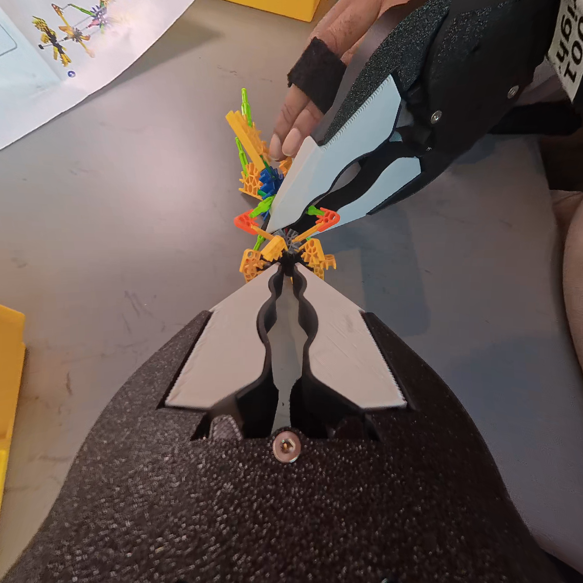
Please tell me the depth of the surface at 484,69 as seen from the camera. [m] Looks like 0.113 m.
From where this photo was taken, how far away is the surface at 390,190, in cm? I'd estimate 15.8 cm.
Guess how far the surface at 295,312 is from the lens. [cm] It's about 17.8 cm away.
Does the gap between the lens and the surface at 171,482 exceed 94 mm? No
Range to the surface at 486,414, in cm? The depth is 16.3 cm.
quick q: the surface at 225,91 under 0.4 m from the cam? Yes
